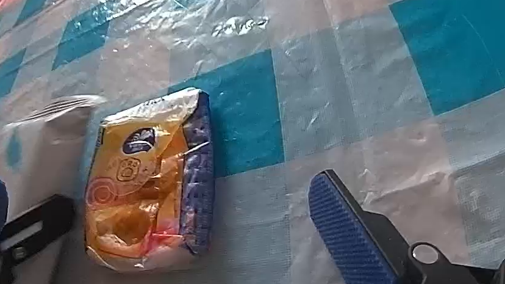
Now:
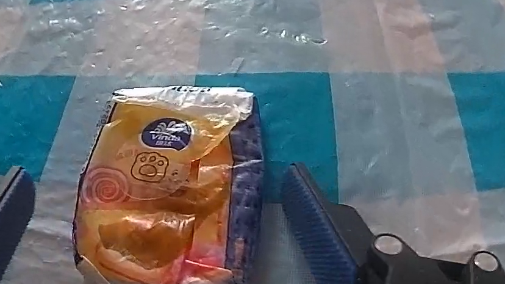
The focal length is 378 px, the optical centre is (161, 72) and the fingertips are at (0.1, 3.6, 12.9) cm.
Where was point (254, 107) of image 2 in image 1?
[200, 100]
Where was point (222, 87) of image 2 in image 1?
[177, 91]
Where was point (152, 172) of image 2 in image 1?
[130, 173]
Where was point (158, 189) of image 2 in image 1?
[134, 184]
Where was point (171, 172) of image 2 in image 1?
[142, 169]
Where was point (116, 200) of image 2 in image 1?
[109, 200]
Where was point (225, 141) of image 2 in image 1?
[179, 134]
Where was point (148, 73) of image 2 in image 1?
[134, 98]
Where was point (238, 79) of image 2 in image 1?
[197, 80]
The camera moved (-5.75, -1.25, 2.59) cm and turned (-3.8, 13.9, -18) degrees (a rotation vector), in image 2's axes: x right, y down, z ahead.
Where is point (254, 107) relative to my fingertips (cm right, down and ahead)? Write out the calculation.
Match in image 1: (200, 100)
Lens distortion: small
With the camera's turn undone = (200, 100) rotated by (3.8, -13.9, 18) degrees = (103, 72)
Disparity in x = 103 − 254 = -151 px
Pixels from centre = 103 − 161 = -58 px
Depth = (focal length × move right − pixels from centre × move ahead) / disparity = (378 × (-5.75) − (-58) × 2.59) / (-151) = (-2173.5 − (-150.22)) / (-151) = -2023.28 / (-151) = 13.4 cm
Right of the camera = (x − centre x) × depth / focal length = (254 − 161) × 13.4 / 378 = 3.3 cm
Down from the camera = (y − centre y) × depth / focal length = (107 − 72) × 13.4 / 378 = 1.2 cm
From the fingertips = (right, down, depth) − fingertips = (3.3, 1.2, 13.4) − (0.1, 3.6, 12.9) = (3.2, -2.4, 0.5) cm
Between the fingers? no
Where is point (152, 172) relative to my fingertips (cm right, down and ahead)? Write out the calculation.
Match in image 1: (130, 173)
Lens distortion: small
With the camera's turn undone = (130, 173) rotated by (3.8, -13.9, 18) degrees = (9, 122)
Disparity in x = 9 − 152 = -143 px
Pixels from centre = 9 − 161 = -152 px
Depth = (focal length × move right − pixels from centre × move ahead) / disparity = (378 × (-5.75) − (-152) × 2.59) / (-143) = (-2173.5 − (-393.68)) / (-143) = -1779.82 / (-143) = 12.4 cm
Right of the camera = (x − centre x) × depth / focal length = (152 − 161) × 12.4 / 378 = -0.3 cm
Down from the camera = (y − centre y) × depth / focal length = (172 − 72) × 12.4 / 378 = 3.3 cm
From the fingertips = (right, down, depth) − fingertips = (-0.3, 3.3, 12.4) − (0.1, 3.6, 12.9) = (-0.4, -0.3, -0.5) cm
Between the fingers? yes
